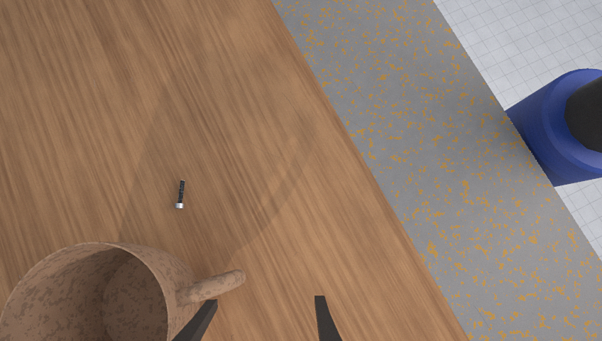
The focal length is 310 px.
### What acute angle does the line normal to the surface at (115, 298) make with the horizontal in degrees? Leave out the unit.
90

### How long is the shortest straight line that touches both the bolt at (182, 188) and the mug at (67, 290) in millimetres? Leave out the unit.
33

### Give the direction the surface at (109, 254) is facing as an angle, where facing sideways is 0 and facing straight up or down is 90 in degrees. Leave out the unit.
8

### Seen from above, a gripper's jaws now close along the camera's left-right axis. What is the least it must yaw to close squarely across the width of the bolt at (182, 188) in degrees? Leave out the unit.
5

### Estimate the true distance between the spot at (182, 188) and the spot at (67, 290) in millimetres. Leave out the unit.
98

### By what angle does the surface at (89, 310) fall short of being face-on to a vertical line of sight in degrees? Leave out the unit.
79

